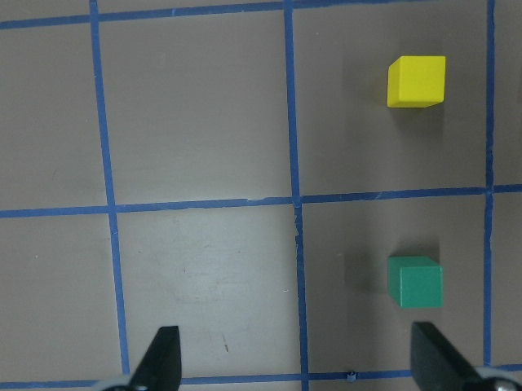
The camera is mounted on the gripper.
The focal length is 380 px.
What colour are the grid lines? The grid lines are blue.
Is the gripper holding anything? No, the gripper isn't holding or touching anything.
Left or right: which way must the jaws travel to line up with the yellow cube at (418, 81)? Right.
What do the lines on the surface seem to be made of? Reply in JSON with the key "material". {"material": "tape"}
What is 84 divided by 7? It's 12.
